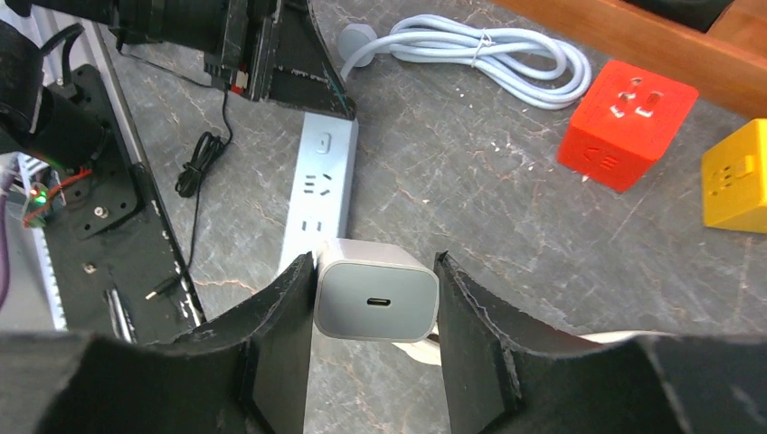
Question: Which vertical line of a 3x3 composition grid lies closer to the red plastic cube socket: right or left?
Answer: Right

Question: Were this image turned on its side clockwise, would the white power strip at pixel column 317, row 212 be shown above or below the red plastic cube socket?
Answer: Above

